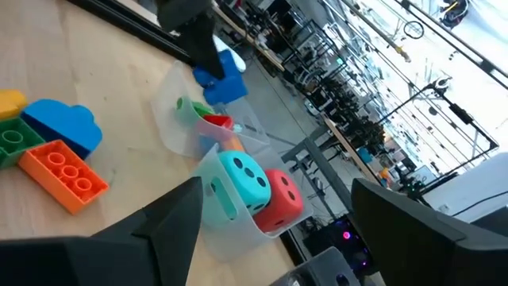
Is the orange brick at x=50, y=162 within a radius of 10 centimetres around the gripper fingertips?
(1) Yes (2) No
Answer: (2) No
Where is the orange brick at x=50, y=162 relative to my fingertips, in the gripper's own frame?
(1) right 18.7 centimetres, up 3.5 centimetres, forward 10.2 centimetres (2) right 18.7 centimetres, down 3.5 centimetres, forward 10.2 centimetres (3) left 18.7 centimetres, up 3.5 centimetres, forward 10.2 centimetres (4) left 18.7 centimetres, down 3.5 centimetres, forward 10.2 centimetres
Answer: (4) left 18.7 centimetres, down 3.5 centimetres, forward 10.2 centimetres
